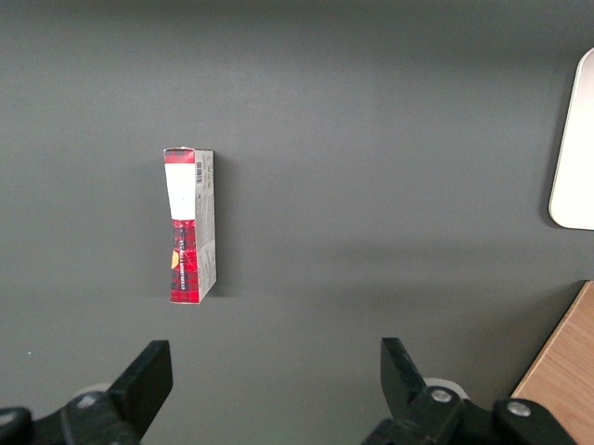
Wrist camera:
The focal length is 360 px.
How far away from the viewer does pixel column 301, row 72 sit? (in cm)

About 50.3 cm.

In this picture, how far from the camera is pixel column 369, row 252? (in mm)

Depth: 558 mm.

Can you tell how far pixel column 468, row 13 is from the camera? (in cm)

Its depth is about 48.4 cm.

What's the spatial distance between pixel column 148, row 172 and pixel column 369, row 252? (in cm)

Just about 35.4 cm.

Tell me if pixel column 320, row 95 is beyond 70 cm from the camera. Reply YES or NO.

NO

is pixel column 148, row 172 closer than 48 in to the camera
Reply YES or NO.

YES

